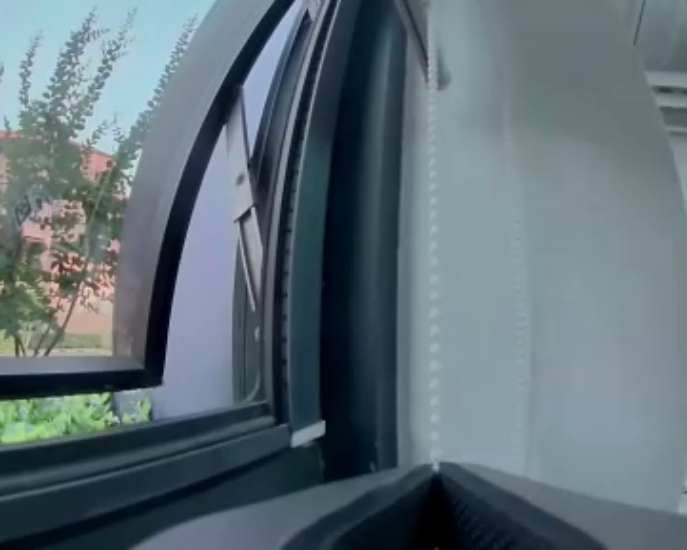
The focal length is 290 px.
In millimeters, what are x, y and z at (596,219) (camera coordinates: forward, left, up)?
(152, -172, 48)

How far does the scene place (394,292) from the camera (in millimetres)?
228

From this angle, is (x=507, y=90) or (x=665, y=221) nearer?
(x=665, y=221)

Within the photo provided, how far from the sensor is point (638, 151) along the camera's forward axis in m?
0.138

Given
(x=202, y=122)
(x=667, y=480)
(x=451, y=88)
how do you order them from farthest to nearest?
1. (x=202, y=122)
2. (x=451, y=88)
3. (x=667, y=480)

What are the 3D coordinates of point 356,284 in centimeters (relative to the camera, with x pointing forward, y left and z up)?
(21.6, -1.0, -0.7)

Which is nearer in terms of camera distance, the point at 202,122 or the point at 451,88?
the point at 451,88

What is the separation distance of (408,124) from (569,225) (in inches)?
6.90

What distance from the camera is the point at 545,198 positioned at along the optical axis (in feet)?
0.587

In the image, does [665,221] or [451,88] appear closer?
[665,221]

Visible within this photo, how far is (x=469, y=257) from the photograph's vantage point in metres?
0.205

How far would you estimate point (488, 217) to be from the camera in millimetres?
203

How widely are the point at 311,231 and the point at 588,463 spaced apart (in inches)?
10.22

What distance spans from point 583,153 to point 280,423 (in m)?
0.290

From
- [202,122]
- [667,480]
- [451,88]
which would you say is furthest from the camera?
[202,122]

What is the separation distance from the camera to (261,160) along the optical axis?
31.1 centimetres

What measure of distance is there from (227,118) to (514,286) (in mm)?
354

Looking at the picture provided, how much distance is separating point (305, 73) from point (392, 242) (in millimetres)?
162

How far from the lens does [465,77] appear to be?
24.2 cm

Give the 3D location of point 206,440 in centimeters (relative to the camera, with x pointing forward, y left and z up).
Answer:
(13.5, 7.6, -8.1)

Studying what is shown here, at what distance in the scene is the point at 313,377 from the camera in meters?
0.193

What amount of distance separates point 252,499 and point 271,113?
366 mm

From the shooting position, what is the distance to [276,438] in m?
0.161
